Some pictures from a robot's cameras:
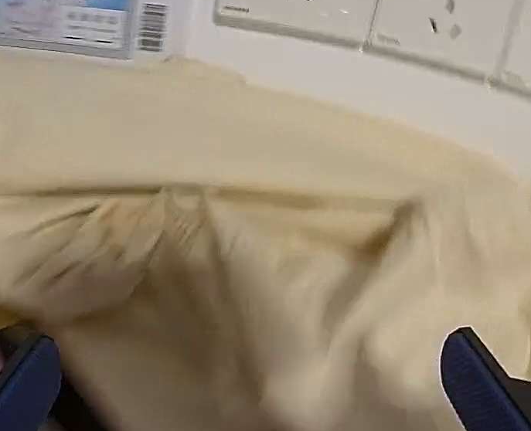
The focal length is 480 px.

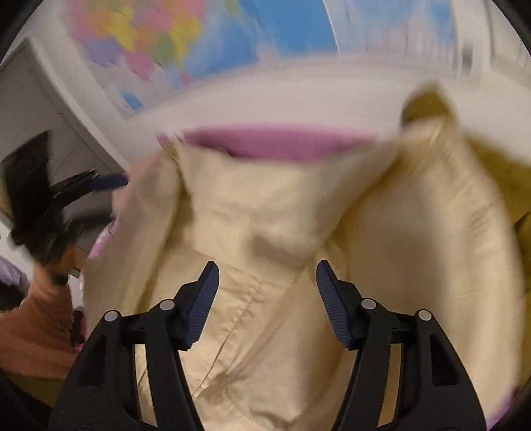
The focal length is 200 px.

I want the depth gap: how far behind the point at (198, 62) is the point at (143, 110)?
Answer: 0.214 metres
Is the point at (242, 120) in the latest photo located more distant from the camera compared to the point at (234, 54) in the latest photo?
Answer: yes
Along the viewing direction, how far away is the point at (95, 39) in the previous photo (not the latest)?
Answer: 0.243 metres
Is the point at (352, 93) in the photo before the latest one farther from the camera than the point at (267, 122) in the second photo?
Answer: no
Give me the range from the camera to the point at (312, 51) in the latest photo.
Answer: 0.169 metres
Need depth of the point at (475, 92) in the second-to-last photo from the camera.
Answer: 0.236 metres
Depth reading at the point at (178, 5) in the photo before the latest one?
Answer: 0.238 metres
